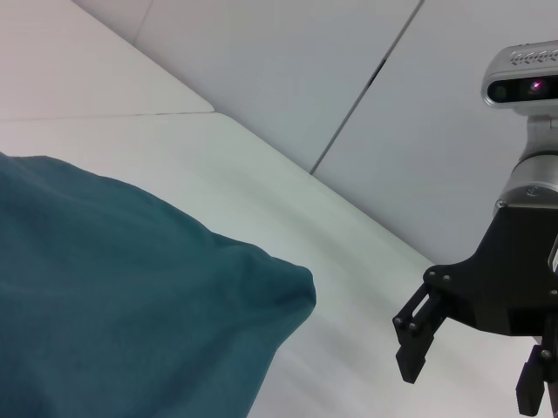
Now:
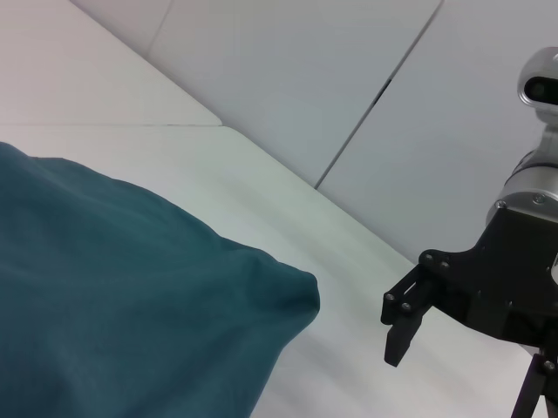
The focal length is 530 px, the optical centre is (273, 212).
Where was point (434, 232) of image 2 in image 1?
[432, 215]
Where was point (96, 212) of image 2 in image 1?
[81, 214]
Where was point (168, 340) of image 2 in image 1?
[158, 348]
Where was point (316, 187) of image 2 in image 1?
[312, 173]
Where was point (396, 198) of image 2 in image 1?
[393, 181]
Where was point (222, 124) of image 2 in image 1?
[214, 110]
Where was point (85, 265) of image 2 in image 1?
[70, 272]
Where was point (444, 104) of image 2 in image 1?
[440, 83]
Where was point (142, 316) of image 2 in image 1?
[130, 325]
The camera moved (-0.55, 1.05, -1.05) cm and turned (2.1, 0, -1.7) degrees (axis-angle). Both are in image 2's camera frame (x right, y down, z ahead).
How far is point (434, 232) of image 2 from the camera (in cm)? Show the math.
Match in image 1: (432, 215)
Lens distortion: small
Without the rotation = (432, 215) rotated by (-2.1, 0, 1.7) degrees = (432, 239)
Parallax in y = 239 - 232 = 7 px, too small to triangulate
Depth by eye ~ 80.0 cm
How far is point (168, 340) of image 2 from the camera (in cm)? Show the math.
Match in image 1: (158, 348)
Lens distortion: small
Without the rotation = (158, 348) rotated by (-2.1, 0, 1.7) degrees = (153, 365)
Parallax in y = 365 - 340 = 25 px
Pixels from centre = 365 - 212 = 153 px
Depth = (focal length * move down - pixels from centre * move ahead) / parallax = (530 * 1.05 - 153 * (-1.05)) / 25 = (556.5 - (-160.65)) / 25 = 717.15 / 25 = 28.7 cm
